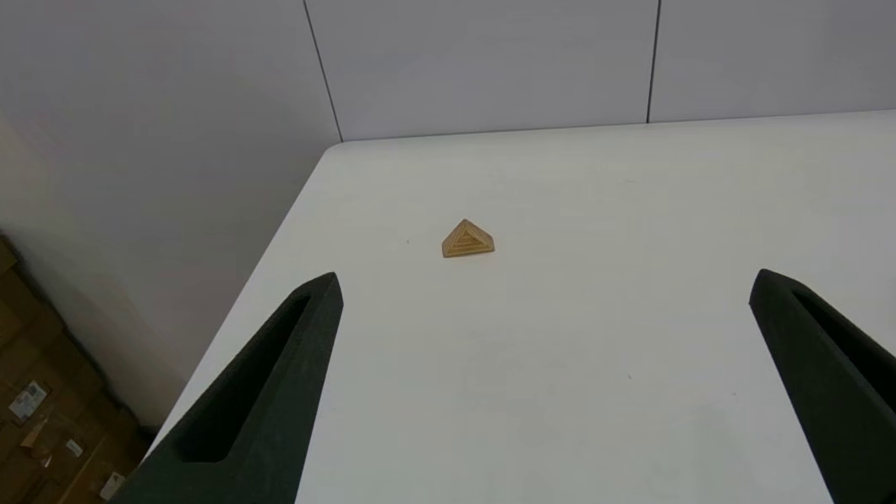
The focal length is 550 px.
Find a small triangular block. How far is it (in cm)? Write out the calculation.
Location: (467, 242)
Opposite edges: (443, 240), (488, 234)
Size in pixels = √((488 - 443)² + (240 - 234)²) = 45 px
Real size ≈ 4.2 cm
Distance = focal length × real size / size in pixels = 550 × 4.2 / 45 = 51.3 cm
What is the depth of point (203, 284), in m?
0.88
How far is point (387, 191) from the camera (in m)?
0.61
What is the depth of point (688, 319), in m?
0.42
